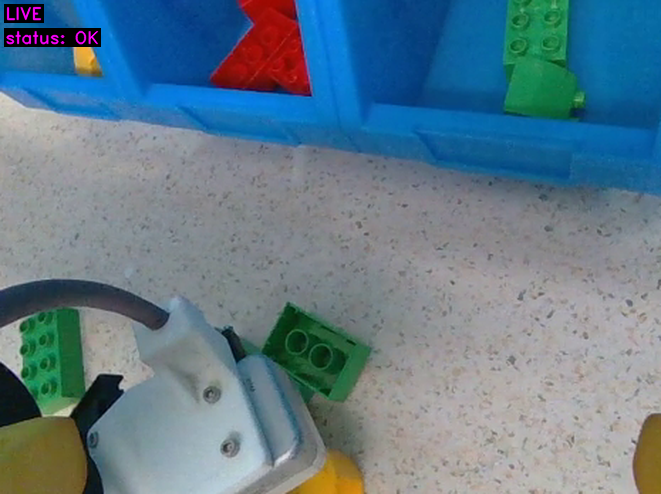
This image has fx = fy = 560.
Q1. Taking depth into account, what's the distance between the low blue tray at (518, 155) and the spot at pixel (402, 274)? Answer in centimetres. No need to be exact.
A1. 9

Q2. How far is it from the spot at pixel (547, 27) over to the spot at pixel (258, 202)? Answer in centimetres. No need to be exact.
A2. 19

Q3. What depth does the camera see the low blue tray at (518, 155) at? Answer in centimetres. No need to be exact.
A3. 25

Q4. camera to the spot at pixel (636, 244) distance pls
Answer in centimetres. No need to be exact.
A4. 25

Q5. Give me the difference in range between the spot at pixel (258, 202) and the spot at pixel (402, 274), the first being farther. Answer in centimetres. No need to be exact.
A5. 6

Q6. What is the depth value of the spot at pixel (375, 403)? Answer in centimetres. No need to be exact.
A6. 28

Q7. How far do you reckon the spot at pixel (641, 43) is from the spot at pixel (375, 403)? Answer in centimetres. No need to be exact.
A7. 23

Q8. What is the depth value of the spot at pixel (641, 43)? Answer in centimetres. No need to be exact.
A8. 28

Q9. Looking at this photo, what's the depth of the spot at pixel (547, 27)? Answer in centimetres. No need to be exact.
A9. 28

